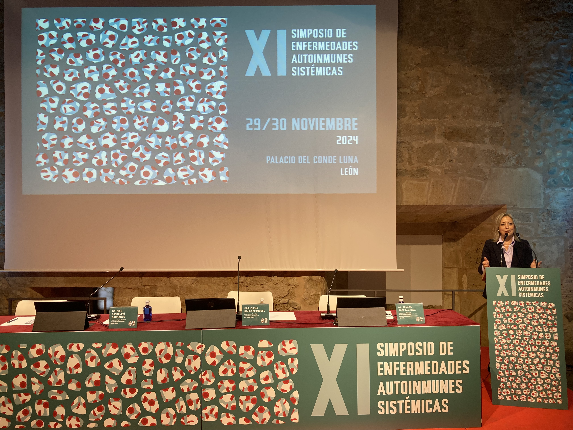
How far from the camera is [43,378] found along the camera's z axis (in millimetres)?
2104

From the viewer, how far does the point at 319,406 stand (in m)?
2.16

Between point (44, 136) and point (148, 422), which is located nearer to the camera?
point (148, 422)

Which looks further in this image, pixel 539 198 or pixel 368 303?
pixel 539 198

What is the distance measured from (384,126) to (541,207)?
1.94m

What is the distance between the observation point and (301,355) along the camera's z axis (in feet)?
7.15

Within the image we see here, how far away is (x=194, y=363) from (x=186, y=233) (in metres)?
1.92

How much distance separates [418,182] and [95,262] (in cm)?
354

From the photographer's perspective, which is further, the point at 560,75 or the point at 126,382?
the point at 560,75

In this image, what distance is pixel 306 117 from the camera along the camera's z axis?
3887 millimetres

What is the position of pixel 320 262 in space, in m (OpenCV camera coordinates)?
(0.36, 0.49, 3.90)

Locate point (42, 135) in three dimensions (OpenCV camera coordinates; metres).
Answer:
(-2.52, -0.82, 3.85)

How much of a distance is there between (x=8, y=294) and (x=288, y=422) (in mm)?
3604

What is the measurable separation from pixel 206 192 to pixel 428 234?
3.31 m

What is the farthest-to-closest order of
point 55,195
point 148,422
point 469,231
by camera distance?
point 469,231 > point 55,195 > point 148,422

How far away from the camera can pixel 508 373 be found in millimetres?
2514

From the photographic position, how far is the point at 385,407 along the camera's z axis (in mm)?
2191

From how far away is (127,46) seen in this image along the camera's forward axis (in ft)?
12.6

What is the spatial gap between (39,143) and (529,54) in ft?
17.3

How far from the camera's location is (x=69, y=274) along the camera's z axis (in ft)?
13.1

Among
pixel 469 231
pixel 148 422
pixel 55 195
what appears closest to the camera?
pixel 148 422

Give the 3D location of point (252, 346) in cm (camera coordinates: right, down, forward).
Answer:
(-20, 76, 217)

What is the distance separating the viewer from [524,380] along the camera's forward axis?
8.21 feet
